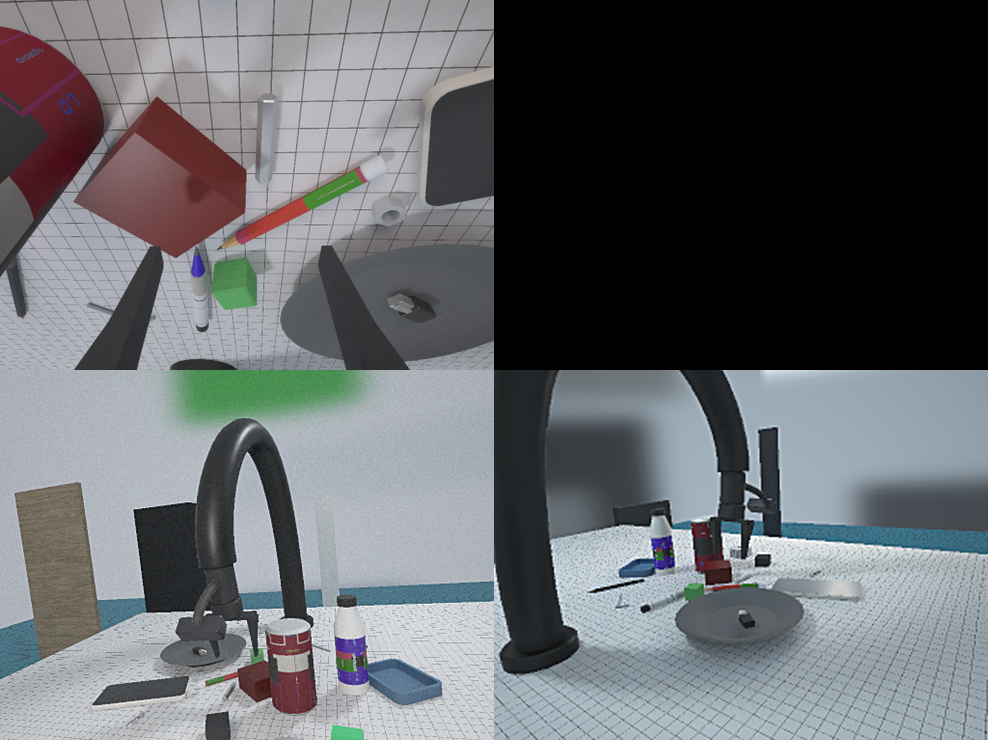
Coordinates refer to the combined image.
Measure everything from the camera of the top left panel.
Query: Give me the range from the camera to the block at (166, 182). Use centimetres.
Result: approx. 12.7 cm
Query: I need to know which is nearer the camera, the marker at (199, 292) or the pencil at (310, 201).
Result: the pencil
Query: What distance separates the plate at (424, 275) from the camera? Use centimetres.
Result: approx. 22.0 cm
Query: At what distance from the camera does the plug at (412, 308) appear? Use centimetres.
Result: approx. 23.4 cm
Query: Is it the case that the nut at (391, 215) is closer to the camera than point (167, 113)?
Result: no
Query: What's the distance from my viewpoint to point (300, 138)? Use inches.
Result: approx. 5.9 in
